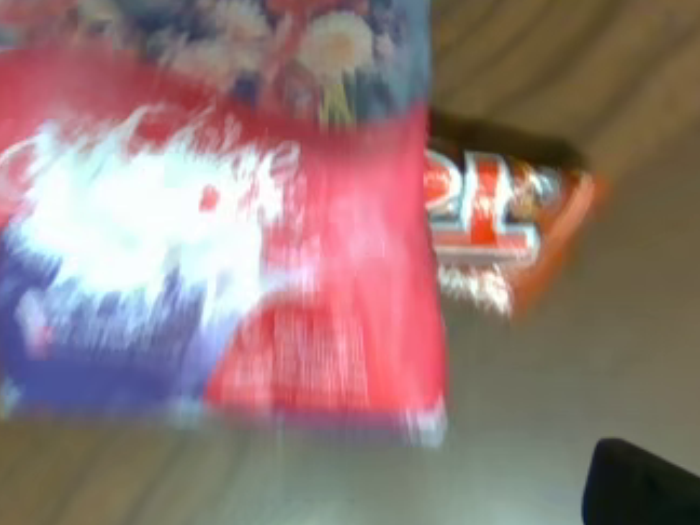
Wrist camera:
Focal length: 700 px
- Does the point at <327, 258> lie farther from the camera than the point at <469, 137>? Reply YES or NO.
= NO
- how far is the point at <55, 389> from the point at <327, 258> in real life
Report lengths in centimeters. Digits only.
= 9.1
- Would you say the point at <55, 389> is behind the point at <392, 135>, depth-wise, from the camera's view? Reply YES or NO.
= YES
- Give the depth of the point at <569, 504> relative to the camera. Report lengths in centimeters. Digits only.
= 25.8
- Compute the depth of the point at <217, 202> in camera coordinates. Report lengths in centimeters. Digits only.
= 16.3
- Give me the depth of the point at <407, 42>. Report lengths in centimeters. Digits only.
= 16.8
